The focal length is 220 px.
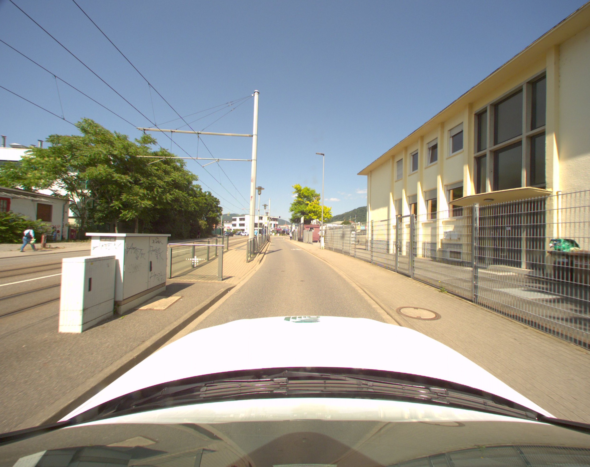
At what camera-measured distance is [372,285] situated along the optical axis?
632 cm

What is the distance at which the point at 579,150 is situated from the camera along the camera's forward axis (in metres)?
6.29

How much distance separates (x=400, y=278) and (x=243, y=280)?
5.12m

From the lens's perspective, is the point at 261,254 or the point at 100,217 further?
the point at 100,217

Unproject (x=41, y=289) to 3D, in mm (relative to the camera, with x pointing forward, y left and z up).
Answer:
(5055, 5890, -1302)

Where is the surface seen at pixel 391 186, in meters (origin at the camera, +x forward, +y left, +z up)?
(16.13, -6.77, 3.31)

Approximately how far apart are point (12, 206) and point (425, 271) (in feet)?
97.6

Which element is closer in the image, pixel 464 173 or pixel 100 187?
pixel 464 173

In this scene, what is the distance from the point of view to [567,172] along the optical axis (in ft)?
21.5

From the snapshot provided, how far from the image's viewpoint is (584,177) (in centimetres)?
618

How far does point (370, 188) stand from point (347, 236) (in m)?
6.68

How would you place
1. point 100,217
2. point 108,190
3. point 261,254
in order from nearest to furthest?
point 261,254 → point 108,190 → point 100,217

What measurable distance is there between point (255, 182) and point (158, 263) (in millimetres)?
9391

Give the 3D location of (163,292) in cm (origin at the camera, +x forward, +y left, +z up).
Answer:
(502, 309, -135)

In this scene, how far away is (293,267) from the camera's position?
966cm

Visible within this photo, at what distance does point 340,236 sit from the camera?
16412 millimetres

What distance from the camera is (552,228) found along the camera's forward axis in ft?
22.2

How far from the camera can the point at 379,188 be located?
18.4m

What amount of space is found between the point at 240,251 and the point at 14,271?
915 centimetres

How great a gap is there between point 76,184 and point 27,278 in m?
25.1

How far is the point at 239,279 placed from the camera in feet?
23.3

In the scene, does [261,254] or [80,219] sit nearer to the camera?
[261,254]

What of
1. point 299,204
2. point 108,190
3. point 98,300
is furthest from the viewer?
point 299,204
